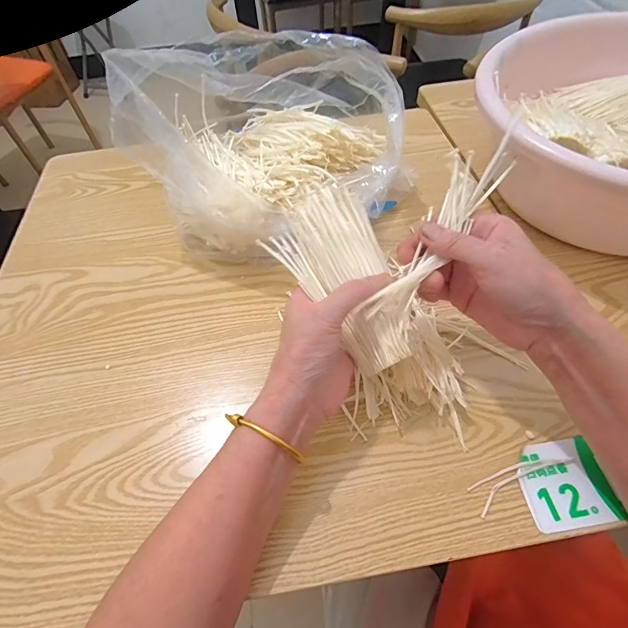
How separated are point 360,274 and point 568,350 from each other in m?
0.144

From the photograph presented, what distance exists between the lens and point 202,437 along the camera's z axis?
322mm

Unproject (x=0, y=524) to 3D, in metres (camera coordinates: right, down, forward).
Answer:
(-0.236, 0.158, 0.287)

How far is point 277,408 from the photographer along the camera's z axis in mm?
245

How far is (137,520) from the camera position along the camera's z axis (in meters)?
0.287

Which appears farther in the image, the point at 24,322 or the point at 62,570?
the point at 24,322

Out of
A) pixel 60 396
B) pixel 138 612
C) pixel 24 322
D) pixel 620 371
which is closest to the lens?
pixel 138 612

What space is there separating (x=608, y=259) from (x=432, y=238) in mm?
257

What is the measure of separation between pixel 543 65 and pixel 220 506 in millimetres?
647

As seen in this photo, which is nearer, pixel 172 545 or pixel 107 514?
pixel 172 545

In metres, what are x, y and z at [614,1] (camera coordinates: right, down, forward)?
(0.763, -0.793, 0.971)

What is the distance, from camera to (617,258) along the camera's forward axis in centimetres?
40.0

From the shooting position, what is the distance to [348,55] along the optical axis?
16.32 inches

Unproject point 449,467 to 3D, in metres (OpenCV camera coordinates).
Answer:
(0.105, 0.120, 0.298)

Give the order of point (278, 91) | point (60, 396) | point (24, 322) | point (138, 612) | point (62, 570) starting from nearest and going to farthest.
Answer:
point (138, 612) < point (62, 570) < point (60, 396) < point (24, 322) < point (278, 91)

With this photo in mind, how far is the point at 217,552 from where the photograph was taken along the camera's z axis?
0.715ft

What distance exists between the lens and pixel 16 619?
0.254m

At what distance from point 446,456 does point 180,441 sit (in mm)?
218

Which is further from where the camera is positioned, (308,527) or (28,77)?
(28,77)

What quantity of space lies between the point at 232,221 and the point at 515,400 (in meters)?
0.308

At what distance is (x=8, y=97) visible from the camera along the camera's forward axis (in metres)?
1.376

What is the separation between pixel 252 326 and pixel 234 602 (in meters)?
0.225

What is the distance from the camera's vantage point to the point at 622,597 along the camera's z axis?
0.424 m
